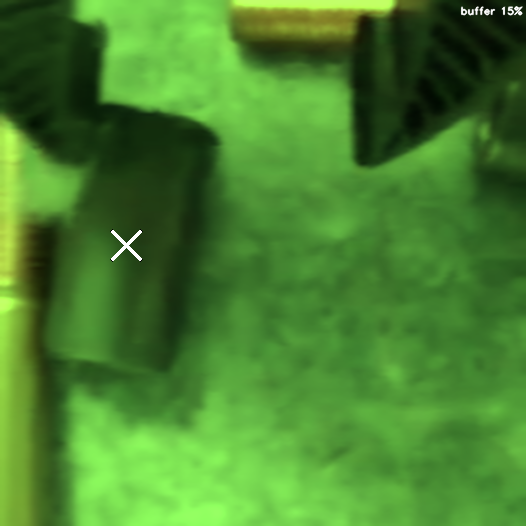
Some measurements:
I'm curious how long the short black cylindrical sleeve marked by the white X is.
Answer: Approx. 3.4 centimeters.
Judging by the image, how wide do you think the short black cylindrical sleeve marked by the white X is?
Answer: Approx. 1.8 centimeters.
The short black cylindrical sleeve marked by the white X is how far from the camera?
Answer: Approx. 11.9 centimeters.
